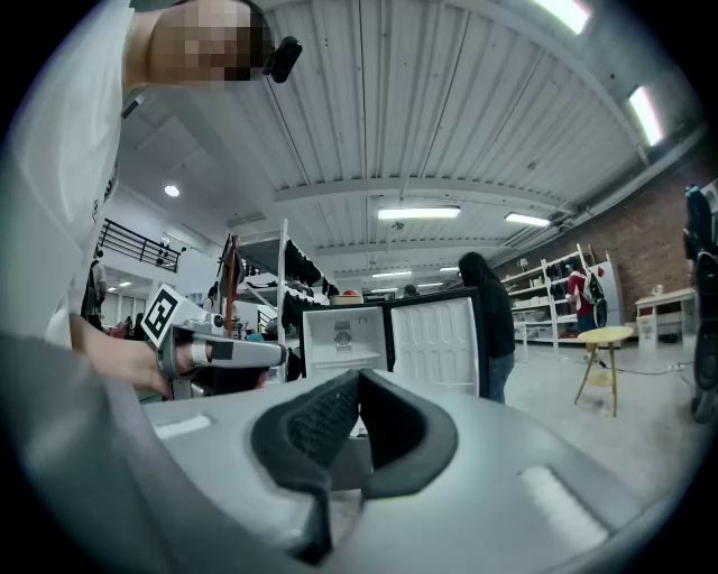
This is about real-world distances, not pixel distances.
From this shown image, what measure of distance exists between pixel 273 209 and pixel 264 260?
3.257 feet

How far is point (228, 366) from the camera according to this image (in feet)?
0.455

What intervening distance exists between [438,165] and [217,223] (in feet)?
11.594

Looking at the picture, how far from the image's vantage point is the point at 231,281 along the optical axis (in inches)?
33.50

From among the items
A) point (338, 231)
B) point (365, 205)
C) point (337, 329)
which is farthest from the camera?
point (338, 231)

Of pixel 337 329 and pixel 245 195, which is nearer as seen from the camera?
pixel 337 329

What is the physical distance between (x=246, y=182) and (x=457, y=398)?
2558 mm

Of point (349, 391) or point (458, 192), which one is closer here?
point (349, 391)

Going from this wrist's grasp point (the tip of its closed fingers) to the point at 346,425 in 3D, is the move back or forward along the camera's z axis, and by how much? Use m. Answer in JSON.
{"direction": "back", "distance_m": 0.018}

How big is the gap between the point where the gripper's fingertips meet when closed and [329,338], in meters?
0.894

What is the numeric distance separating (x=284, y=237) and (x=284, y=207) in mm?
1440

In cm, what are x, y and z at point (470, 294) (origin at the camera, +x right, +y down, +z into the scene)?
(41.2, 2.7, 57.0)

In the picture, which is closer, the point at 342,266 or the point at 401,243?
the point at 401,243

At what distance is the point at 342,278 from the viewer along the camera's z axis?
176.33 inches

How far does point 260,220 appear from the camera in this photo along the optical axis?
2.446 meters

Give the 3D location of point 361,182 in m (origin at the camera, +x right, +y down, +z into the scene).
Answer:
(0.014, -1.367, 1.997)

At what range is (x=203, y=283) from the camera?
2.774m

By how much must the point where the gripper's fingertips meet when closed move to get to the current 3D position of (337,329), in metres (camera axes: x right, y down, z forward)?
(-0.131, 0.193, 0.862)

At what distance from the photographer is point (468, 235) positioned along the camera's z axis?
3705 mm

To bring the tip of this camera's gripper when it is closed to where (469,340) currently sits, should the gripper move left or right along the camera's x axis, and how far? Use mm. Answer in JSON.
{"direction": "right", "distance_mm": 417}

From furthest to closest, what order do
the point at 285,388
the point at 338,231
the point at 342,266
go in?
the point at 342,266, the point at 338,231, the point at 285,388

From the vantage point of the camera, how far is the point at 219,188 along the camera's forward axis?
1645mm

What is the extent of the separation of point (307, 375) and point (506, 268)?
5.857 m

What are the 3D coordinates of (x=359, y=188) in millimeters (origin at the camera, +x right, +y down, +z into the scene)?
(-15, -1257, 1987)

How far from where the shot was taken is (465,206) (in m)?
2.579

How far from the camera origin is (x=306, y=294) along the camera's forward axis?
2005mm

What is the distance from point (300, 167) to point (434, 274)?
3986 mm
